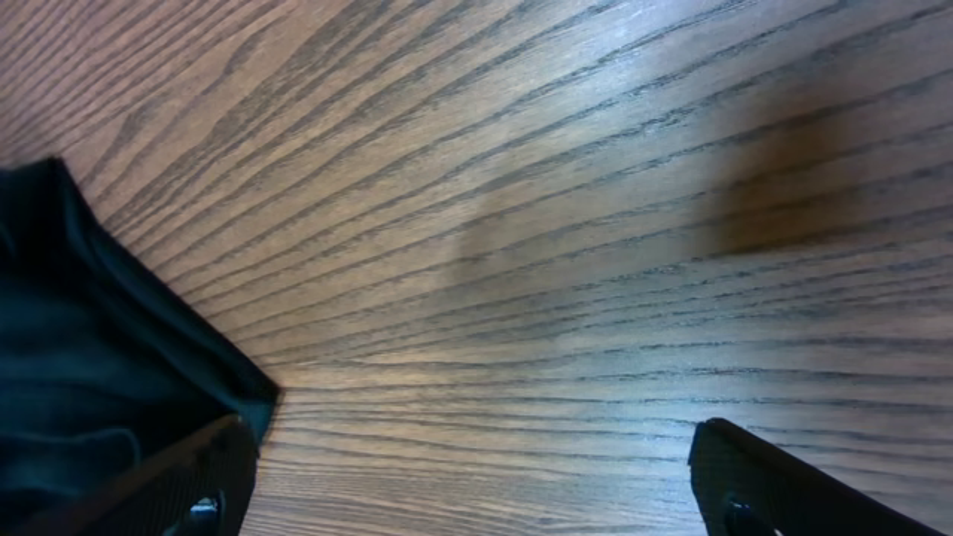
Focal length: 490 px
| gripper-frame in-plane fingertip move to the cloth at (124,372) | Left: 17 cm, then down: 8 cm. |
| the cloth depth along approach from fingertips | 12 cm. |
